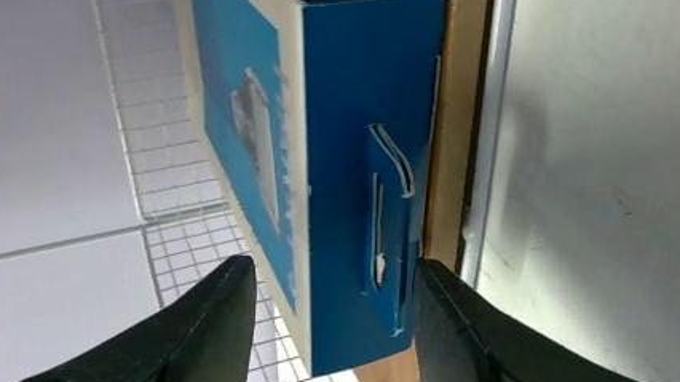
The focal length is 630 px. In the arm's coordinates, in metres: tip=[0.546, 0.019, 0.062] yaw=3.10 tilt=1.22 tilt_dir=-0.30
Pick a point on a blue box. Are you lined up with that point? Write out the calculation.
Blue box: at (312, 90)
Going straight down, the gripper lands at: (381, 247)
Error right in the image ≈ -0.014 m
Error up in the image ≈ 0.038 m
Image right, in the arm's axes = (cos(yaw), sin(yaw)) = (cos(3.10), sin(3.10)) = (-0.999, 0.042)
Image up, in the arm's axes = (-sin(yaw), cos(yaw)) = (-0.042, -0.999)
Move = error right * image right + error up * image up = -0.014 * (-0.999, 0.042) + 0.038 * (-0.042, -0.999) = (0.012, -0.039) m
Target = tip + move = (0.546, 0.019) + (0.012, -0.039) = (0.558, -0.020) m
Length of the move = sqrt(0.012^2 + (-0.039)^2) = 0.041 m
Lined up (within 0.02 m)? 0.041 >= 0.02, so no
